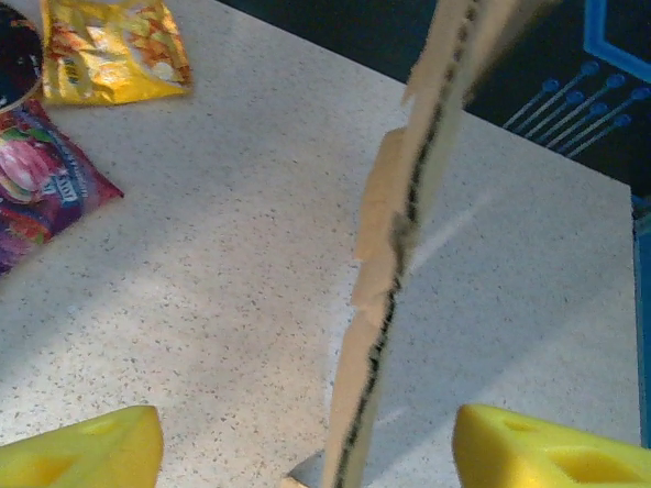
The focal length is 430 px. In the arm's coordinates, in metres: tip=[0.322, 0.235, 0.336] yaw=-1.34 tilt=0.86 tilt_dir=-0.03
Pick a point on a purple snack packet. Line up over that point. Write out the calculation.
Purple snack packet: at (21, 181)
Where the gripper would land: (205, 431)
Gap right in the image ≈ -0.177 m
Gap up in the image ≈ 0.208 m
Image right, in the arm's axes = (cos(yaw), sin(yaw)) = (cos(-1.34), sin(-1.34)) = (0.229, -0.973)
Image up, in the arm's axes = (-sin(yaw), cos(yaw)) = (0.973, 0.229)
Move = gap right × image right + gap up × image up = -0.177 × (0.229, -0.973) + 0.208 × (0.973, 0.229) = (0.162, 0.220) m
Goal = tip + move = (0.322, 0.235) + (0.162, 0.220) = (0.484, 0.455) m
Distance to move = √(0.162² + 0.220²) = 0.273 m
Lined up already (within 0.02 m)? 0.273 ≥ 0.02, so no
